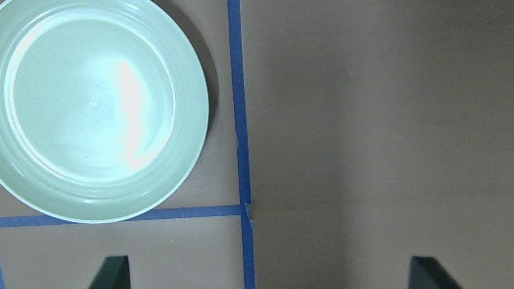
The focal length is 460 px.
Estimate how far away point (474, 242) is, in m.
0.413
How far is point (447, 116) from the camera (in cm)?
38.5
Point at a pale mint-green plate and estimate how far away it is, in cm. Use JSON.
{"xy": [85, 94], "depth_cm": 38.7}
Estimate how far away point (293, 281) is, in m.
0.430
